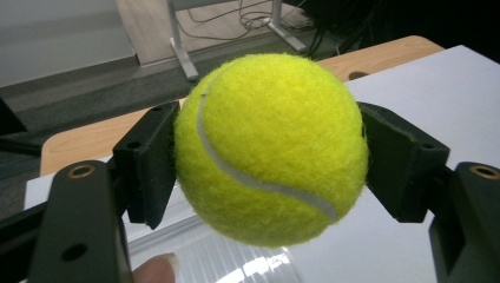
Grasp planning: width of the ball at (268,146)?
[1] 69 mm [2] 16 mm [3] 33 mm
[1] 69 mm

